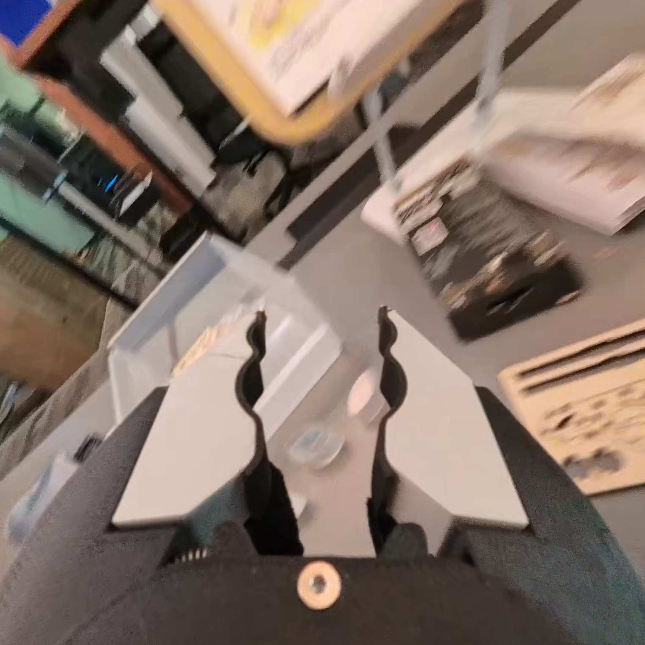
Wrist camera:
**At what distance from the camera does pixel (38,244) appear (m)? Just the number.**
1.43

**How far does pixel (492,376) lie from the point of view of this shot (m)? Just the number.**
0.26

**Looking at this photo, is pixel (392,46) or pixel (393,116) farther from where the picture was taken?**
pixel (393,116)

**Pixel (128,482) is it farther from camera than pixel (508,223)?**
no

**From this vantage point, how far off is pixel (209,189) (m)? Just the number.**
3.85

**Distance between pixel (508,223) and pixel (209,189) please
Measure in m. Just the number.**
4.05

